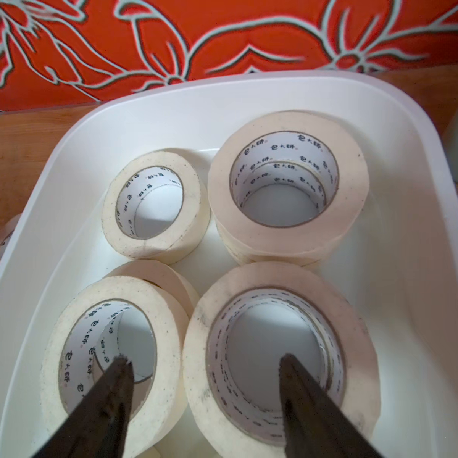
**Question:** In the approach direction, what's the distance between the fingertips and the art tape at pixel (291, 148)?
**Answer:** approximately 17.2 centimetres

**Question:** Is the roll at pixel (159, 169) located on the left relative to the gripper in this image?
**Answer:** yes

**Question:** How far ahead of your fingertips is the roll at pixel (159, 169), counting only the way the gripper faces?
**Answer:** approximately 22.6 centimetres

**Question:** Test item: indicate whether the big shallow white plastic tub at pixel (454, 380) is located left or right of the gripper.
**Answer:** right

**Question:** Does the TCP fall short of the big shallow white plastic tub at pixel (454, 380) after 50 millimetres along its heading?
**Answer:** no

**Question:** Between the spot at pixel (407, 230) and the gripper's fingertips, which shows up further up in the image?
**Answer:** the spot at pixel (407, 230)

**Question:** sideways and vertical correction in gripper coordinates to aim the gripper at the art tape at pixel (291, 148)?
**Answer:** right 7.7 centimetres, then up 4.1 centimetres

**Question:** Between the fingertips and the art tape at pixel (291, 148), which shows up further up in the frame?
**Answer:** the art tape at pixel (291, 148)

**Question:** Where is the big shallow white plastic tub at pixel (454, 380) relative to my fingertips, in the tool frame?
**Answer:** right 12.7 centimetres, then down 3.7 centimetres, then forward 2.2 centimetres

